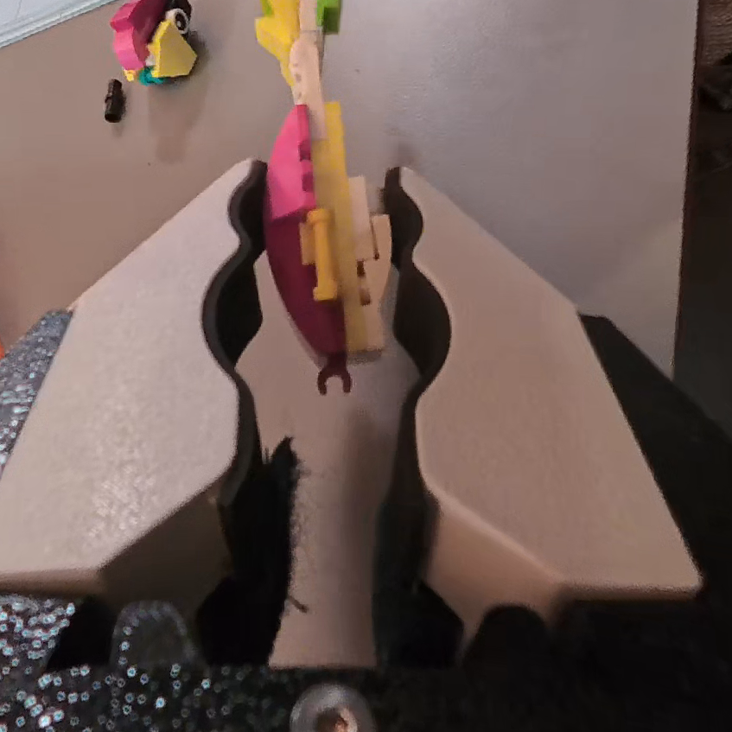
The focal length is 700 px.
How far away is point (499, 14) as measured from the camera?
0.174 metres

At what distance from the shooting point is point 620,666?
6.4 centimetres

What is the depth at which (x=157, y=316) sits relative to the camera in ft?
0.302

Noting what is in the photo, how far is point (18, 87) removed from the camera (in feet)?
0.827

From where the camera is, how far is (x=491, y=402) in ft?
0.277

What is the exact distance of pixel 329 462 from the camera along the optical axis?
0.158m

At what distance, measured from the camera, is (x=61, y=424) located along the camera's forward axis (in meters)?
0.078

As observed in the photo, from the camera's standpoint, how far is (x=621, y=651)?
6.5cm
